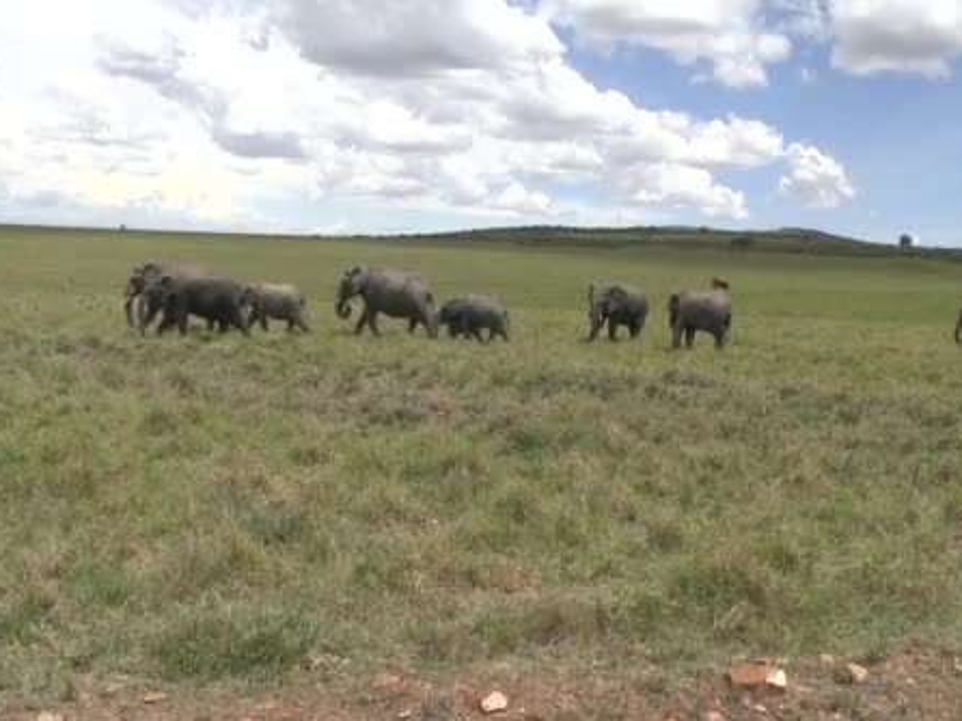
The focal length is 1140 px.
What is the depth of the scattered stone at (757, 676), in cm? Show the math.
Opposite edges: (726, 673), (788, 676)
Actual span ≈ 34.1 cm
Span in pixels = sqrt((788 - 726)^2 + (676 - 673)^2) = 62 px
Depth = focal length * actual span / span in pixels = 1140 * 34.1 / 62 = 627.0 cm
